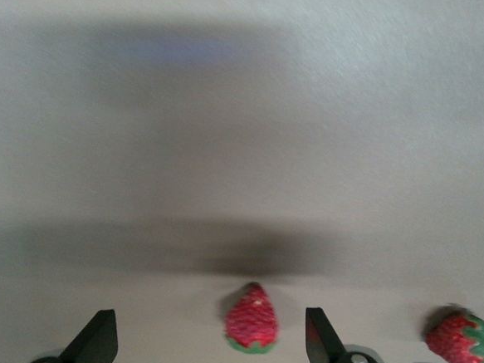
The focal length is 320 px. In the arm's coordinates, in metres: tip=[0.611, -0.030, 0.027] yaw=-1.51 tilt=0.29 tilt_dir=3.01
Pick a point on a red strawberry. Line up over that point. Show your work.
Red strawberry: at (251, 326)
Spot straight below the gripper: (217, 276)
Offset right in the picture ≈ 0.021 m
Offset up in the picture ≈ -0.019 m
Picture right, in the arm's axes = (cos(yaw), sin(yaw)) = (cos(-1.51), sin(-1.51)) = (0.061, -0.998)
Picture up, in the arm's axes = (-sin(yaw), cos(yaw)) = (0.998, 0.061)
Move = offset right × picture right + offset up × picture up = 0.021 × (0.061, -0.998) + (-0.019) × (0.998, 0.061) = (-0.018, -0.022) m
Goal = tip + move = (0.611, -0.030) + (-0.018, -0.022) = (0.593, -0.052) m
Distance to move = √((-0.018)² + (-0.022)²) = 0.028 m
Lined up before the move (within 0.02 m)? 0.028 ≥ 0.02, so no
